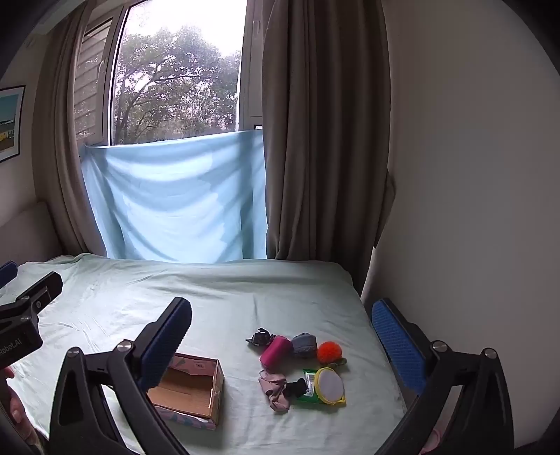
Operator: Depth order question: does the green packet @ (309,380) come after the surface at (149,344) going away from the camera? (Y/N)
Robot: Y
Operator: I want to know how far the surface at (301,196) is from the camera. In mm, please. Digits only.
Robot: 857
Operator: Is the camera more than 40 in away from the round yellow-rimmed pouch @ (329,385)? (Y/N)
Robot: N
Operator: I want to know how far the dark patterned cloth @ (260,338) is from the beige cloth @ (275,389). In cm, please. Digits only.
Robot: 17.1
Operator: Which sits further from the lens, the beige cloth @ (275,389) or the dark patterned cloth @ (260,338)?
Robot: dark patterned cloth
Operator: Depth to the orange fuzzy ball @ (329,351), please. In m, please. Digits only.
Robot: 0.521
